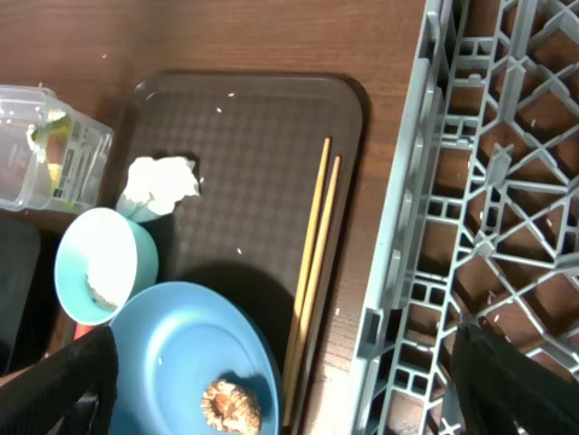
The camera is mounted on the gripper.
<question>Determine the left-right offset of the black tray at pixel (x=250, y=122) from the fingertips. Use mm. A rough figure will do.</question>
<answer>42 mm left</answer>
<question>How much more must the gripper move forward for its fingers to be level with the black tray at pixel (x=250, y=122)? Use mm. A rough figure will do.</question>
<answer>338 mm</answer>
